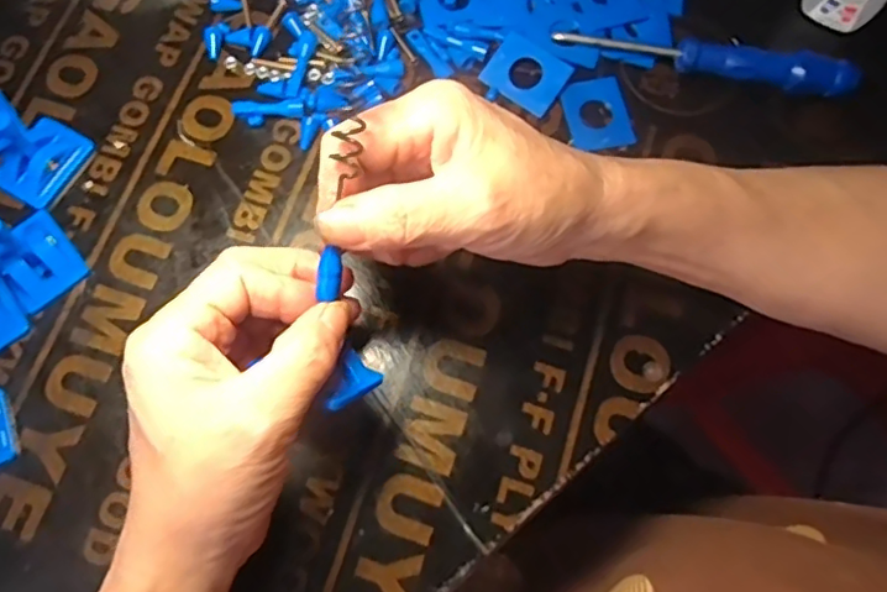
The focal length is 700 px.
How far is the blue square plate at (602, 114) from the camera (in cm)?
36.7
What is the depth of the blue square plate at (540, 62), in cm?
37.0
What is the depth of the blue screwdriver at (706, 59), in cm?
36.5
